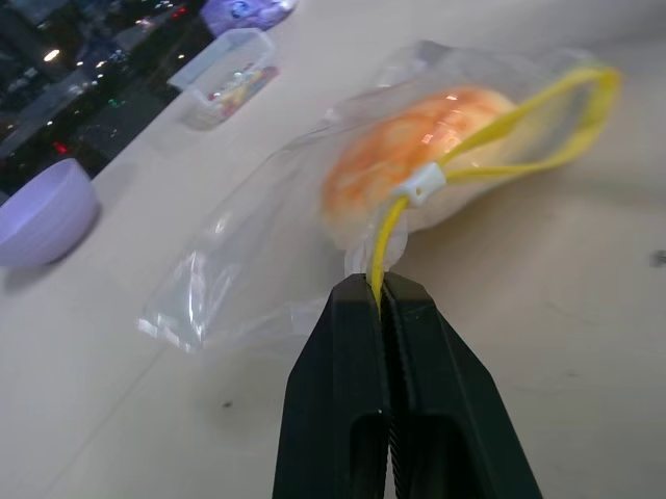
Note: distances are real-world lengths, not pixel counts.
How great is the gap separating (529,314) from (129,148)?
1.784ft

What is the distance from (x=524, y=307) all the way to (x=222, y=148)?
1.046 ft

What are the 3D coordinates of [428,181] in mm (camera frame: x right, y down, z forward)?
(23, -17, 98)

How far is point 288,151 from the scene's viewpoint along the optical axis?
0.302 meters

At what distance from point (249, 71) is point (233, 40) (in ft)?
0.247

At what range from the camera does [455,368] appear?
66mm

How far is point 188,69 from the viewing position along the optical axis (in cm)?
50.2

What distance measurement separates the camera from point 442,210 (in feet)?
0.544

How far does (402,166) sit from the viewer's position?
0.505 feet

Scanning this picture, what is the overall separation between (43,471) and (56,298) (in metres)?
0.177

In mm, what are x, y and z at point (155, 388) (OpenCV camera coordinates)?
(-96, 73, 222)

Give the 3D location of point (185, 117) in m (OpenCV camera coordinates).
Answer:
(-0.178, -0.165, 0.498)

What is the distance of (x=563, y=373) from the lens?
0.437 ft

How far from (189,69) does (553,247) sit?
0.485m

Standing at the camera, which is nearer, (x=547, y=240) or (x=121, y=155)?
(x=547, y=240)

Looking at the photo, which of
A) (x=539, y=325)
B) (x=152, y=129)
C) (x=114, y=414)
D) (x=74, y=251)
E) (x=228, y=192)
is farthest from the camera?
(x=152, y=129)

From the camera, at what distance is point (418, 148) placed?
15.4cm

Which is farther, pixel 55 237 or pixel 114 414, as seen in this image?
pixel 55 237

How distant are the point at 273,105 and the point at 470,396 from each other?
14.84 inches

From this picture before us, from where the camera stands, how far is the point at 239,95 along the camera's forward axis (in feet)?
1.431

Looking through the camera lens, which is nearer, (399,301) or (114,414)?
(399,301)

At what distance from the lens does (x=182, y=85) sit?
0.496 m

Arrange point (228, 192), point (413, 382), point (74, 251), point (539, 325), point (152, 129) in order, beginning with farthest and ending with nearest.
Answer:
point (152, 129), point (74, 251), point (228, 192), point (539, 325), point (413, 382)
